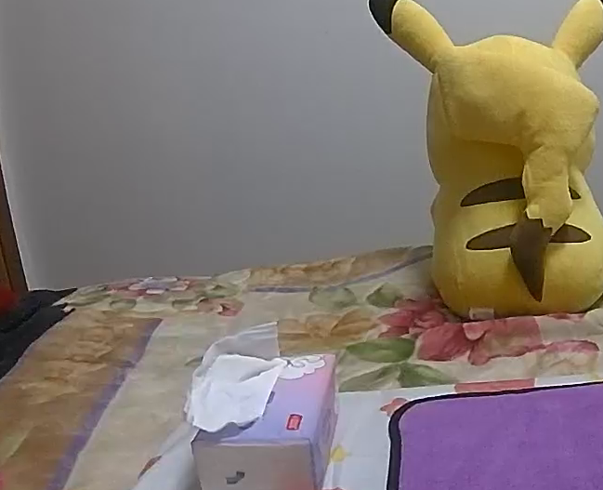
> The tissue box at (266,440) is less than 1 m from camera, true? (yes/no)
yes
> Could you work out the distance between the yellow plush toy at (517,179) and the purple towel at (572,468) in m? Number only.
0.44
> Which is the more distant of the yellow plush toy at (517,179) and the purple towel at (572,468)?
yellow plush toy
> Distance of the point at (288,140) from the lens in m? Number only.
1.87
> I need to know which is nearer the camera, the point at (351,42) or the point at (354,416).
point at (354,416)
